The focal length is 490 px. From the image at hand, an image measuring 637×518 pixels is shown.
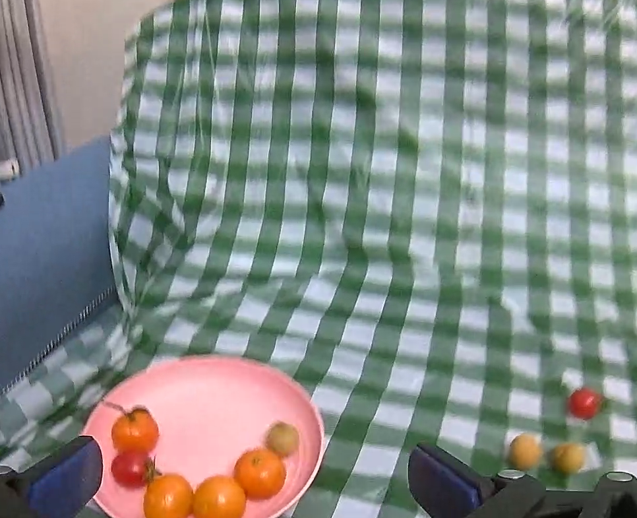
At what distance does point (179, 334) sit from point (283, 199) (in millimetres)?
260

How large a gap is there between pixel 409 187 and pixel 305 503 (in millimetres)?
441

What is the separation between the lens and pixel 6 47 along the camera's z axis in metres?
0.827

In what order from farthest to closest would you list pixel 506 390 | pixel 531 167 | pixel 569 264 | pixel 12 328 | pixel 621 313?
pixel 531 167, pixel 569 264, pixel 621 313, pixel 506 390, pixel 12 328

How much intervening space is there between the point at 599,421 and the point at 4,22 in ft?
3.955

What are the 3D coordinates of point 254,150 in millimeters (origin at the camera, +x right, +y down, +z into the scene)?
(-90, -158, 700)

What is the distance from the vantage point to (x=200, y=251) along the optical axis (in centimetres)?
65.4

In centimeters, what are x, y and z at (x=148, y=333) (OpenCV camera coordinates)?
(-18.2, 7.8, 50.2)

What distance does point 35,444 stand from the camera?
344mm

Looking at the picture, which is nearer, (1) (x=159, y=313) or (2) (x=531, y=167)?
(1) (x=159, y=313)

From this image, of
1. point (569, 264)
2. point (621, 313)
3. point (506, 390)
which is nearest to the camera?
point (506, 390)

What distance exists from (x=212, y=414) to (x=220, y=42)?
556mm

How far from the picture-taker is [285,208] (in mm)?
686

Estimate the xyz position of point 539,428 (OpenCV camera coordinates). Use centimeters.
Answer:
(20.8, 14.7, 40.2)

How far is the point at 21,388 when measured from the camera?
0.382m

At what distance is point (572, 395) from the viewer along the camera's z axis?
42.0 cm

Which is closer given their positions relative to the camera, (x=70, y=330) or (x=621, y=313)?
(x=70, y=330)

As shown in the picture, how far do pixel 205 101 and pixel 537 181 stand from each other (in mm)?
482

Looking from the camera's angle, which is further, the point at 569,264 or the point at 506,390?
the point at 569,264

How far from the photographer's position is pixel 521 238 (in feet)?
1.997

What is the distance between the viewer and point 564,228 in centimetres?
60.0

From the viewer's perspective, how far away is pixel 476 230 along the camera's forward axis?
0.623 meters

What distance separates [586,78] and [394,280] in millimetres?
418
